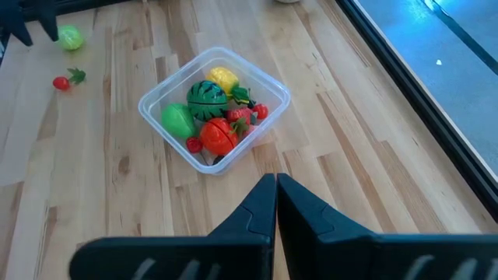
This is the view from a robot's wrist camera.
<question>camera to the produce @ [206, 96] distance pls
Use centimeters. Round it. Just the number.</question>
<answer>37</answer>
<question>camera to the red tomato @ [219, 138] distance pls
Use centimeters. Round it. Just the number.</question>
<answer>35</answer>
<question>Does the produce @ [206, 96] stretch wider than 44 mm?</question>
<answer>Yes</answer>
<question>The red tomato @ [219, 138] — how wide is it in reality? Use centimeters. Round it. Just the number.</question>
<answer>5</answer>
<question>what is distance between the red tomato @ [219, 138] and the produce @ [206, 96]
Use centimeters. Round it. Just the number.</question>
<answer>7</answer>
